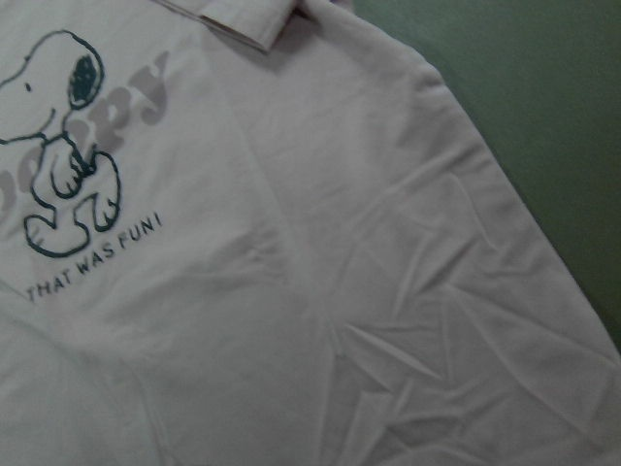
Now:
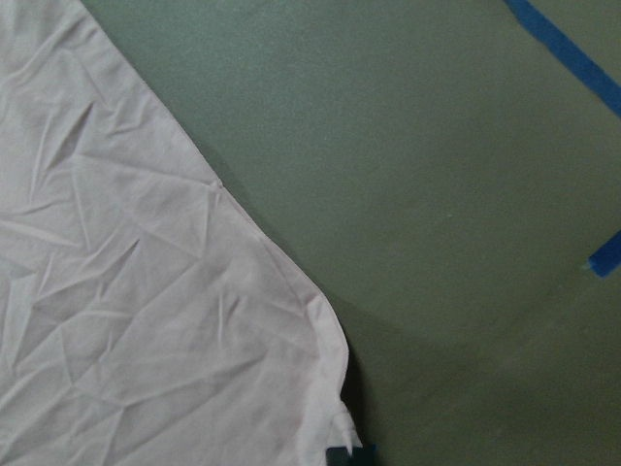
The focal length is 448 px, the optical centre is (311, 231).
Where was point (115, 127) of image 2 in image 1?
[500, 268]
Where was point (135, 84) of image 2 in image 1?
[528, 228]
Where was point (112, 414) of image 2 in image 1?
out of view
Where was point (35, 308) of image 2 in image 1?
[387, 427]
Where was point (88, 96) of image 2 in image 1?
[472, 228]
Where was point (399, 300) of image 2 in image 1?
out of view
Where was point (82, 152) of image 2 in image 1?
[458, 285]
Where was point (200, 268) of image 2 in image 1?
[578, 443]
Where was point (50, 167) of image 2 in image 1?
[421, 292]
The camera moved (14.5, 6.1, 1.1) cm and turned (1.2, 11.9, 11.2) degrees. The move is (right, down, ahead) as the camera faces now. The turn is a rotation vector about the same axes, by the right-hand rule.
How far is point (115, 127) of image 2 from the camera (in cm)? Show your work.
Same point in image 1: (500, 268)
Lens distortion: small
Without the rotation = (500, 268) rotated by (-1.2, -11.9, -11.2) degrees = (403, 248)
Shift in x = 403 - 115 = 288 px
Pixels from centre = 403 - 311 = 92 px
Depth = (focal length * move right - pixels from centre * move ahead) / shift = (448 * 14.5 - 92 * 1.1) / 288 = (6496 - 101.2) / 288 = 6394.8 / 288 = 22.2 cm
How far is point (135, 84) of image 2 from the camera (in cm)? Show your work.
Same point in image 1: (528, 228)
Lens distortion: small
Without the rotation = (528, 228) rotated by (-1.2, -11.9, -11.2) degrees = (419, 207)
Shift in x = 419 - 135 = 284 px
Pixels from centre = 419 - 311 = 108 px
Depth = (focal length * move right - pixels from centre * move ahead) / shift = (448 * 14.5 - 108 * 1.1) / 284 = (6496 - 118.8) / 284 = 6377.2 / 284 = 22.5 cm
